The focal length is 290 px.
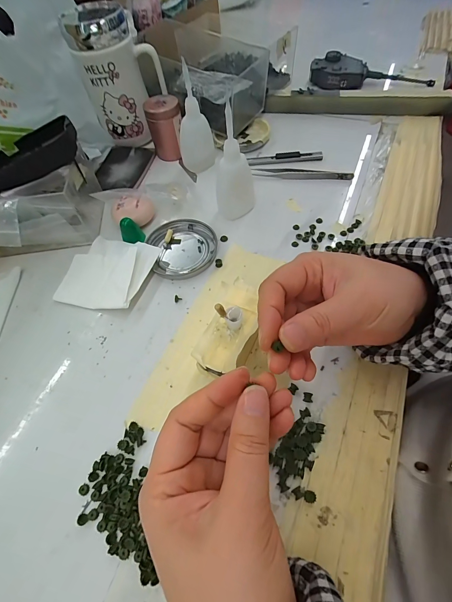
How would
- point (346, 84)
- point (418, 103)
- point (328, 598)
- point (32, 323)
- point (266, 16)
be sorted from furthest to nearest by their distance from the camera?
point (266, 16) → point (346, 84) → point (418, 103) → point (32, 323) → point (328, 598)

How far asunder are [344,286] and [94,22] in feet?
1.30

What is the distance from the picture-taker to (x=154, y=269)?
30.5 centimetres

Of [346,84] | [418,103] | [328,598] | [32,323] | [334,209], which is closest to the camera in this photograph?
[328,598]

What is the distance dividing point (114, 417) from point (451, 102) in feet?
1.84

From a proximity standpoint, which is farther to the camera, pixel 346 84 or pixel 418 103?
pixel 346 84

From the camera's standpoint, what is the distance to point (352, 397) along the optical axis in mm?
227

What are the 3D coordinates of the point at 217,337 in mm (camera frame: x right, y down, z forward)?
(-7, 29, 230)

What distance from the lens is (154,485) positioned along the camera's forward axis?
137 millimetres

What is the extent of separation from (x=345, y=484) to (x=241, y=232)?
0.25 meters

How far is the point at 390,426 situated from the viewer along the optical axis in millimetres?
212

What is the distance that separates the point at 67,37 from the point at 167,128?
13.5 cm

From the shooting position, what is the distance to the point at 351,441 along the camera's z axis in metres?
0.21

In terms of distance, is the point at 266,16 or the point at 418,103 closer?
the point at 418,103

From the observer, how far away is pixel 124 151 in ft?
1.42

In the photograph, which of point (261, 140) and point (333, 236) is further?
point (261, 140)

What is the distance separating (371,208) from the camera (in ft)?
1.08

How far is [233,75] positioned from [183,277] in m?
0.33

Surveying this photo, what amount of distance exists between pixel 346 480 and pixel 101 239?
330 mm

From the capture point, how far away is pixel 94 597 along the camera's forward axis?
180 millimetres

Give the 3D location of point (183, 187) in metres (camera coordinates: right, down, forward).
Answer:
(-0.053, -0.142, 0.368)

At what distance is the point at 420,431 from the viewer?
26.9 centimetres

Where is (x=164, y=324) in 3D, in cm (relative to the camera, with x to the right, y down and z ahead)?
(-5.9, 2.2, 27.8)
